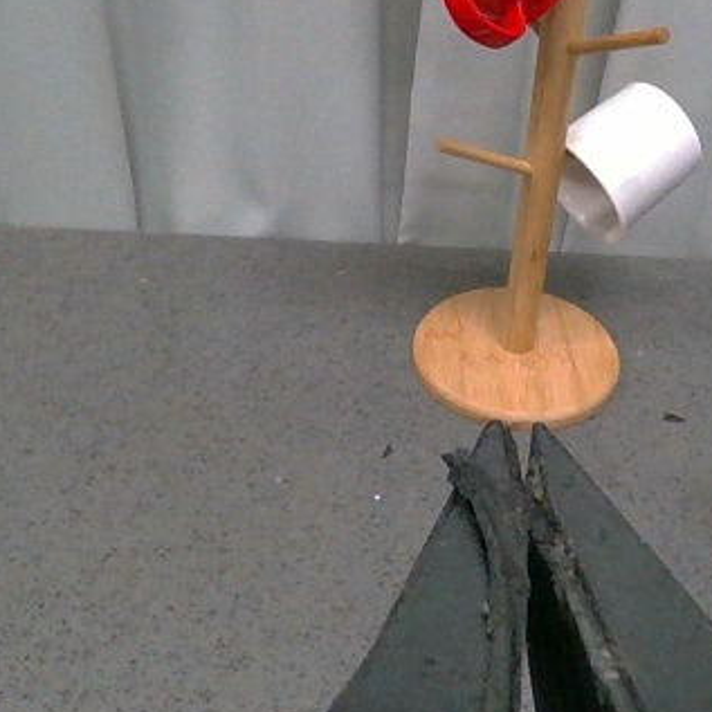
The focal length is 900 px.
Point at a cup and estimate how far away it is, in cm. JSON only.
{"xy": [634, 147], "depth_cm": 49.2}
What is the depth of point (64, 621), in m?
0.40
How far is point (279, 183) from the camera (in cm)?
66.2
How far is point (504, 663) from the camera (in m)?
0.07
